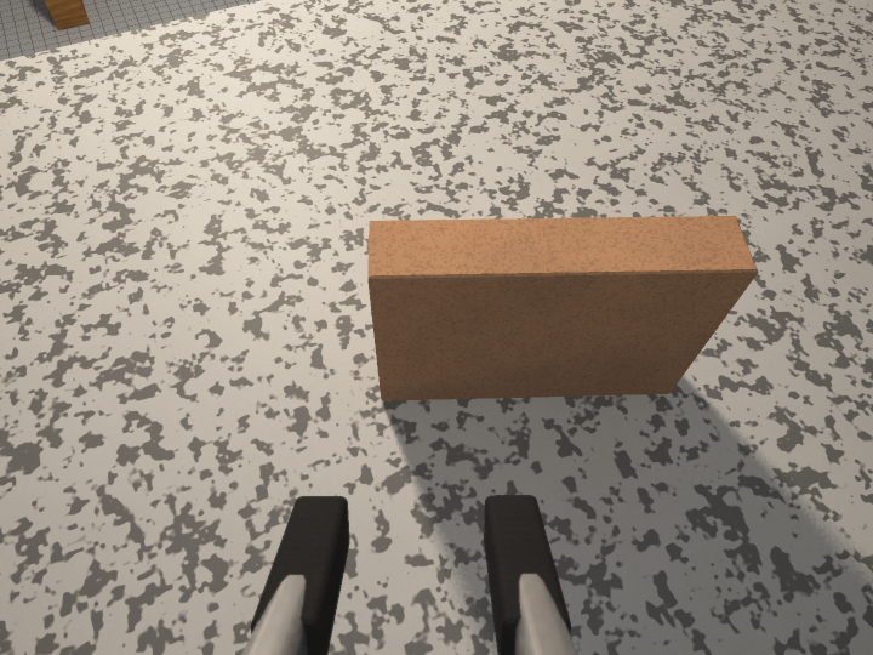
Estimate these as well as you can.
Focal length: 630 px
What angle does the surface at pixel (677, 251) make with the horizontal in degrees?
0

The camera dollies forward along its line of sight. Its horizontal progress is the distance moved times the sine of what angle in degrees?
33

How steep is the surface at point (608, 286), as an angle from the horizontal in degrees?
90

